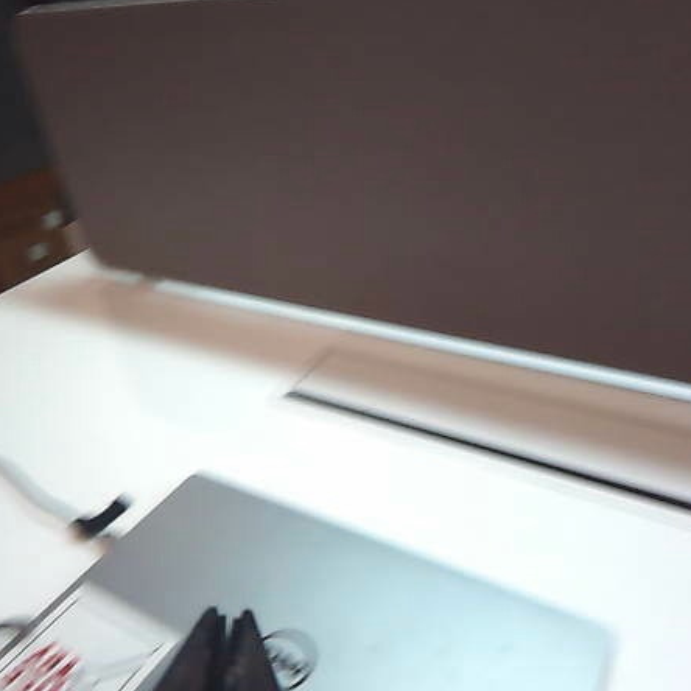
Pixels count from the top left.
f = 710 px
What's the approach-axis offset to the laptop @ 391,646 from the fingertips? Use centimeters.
21 centimeters in the pointing direction.
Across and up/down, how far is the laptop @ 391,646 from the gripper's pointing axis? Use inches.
It's 2 inches right and 11 inches down in the gripper's frame.
